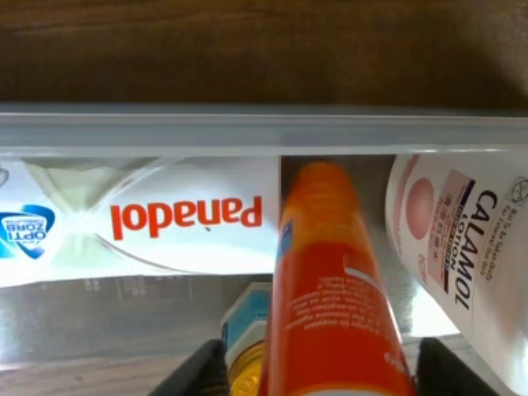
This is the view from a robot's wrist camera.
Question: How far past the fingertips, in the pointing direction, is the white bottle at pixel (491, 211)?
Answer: The forward distance from the fingertips along the gripper's axis to the white bottle at pixel (491, 211) is 2.9 centimeters.

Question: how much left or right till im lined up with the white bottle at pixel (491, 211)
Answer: Lining my fingers up with the white bottle at pixel (491, 211) takes a sideways move of 4.3 centimeters to the right.

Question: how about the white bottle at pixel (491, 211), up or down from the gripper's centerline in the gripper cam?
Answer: In image space, the end effector points at the white bottle at pixel (491, 211) after moving up.

